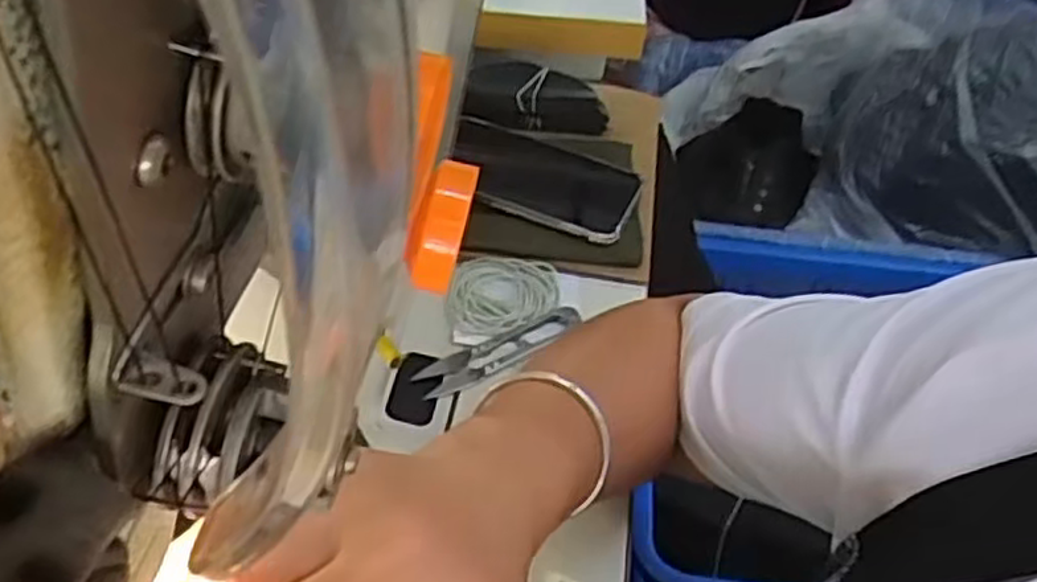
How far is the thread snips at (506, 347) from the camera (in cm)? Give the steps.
Edge pixels: (411, 381), (576, 310)
Actual size ≈ 11.5 cm
Apparent size = √((576 − 411)² + (381 − 310)²) = 180 px
Focal length ≈ 890 px
Depth = focal length × actual size / apparent size = 890 × 11.5 / 180 = 56.9 cm
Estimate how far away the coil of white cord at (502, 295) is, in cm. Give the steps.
Edge pixels: (446, 299), (560, 299)
Actual size ≈ 7.7 cm
Apparent size = 560 − 446 = 114 px
Depth = focal length × actual size / apparent size = 890 × 7.7 / 114 = 60.1 cm
